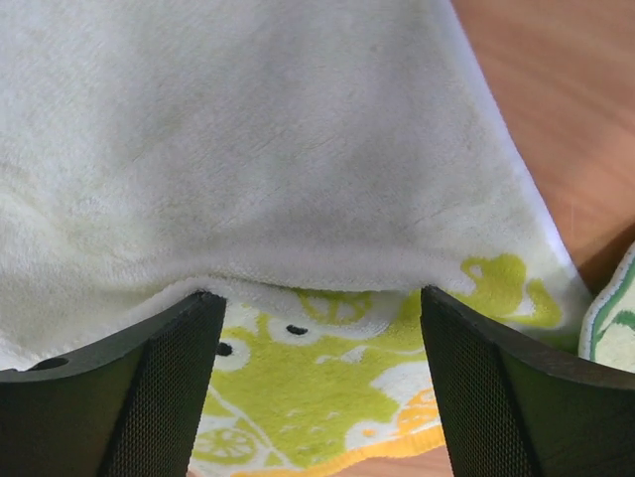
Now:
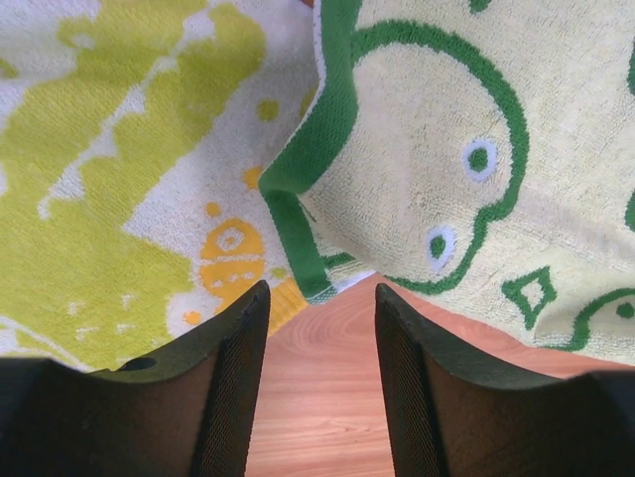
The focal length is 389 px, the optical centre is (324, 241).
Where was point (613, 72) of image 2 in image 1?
out of view
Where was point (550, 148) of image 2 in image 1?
out of view
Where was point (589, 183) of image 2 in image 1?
out of view
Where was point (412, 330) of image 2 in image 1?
on the gripper
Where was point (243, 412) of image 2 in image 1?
on the gripper
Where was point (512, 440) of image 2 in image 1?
on the gripper
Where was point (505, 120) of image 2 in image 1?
out of view
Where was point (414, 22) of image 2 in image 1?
out of view
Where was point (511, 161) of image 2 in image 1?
out of view
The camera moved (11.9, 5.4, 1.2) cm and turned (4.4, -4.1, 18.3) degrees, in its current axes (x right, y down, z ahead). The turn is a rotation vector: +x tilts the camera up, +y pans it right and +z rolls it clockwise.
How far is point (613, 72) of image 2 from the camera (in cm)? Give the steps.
In image 1: out of view, so can't triangulate
Depth by eye ≈ 16.8 cm
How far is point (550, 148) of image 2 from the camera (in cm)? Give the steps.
In image 1: out of view, so can't triangulate
Depth by eye ≈ 18.0 cm
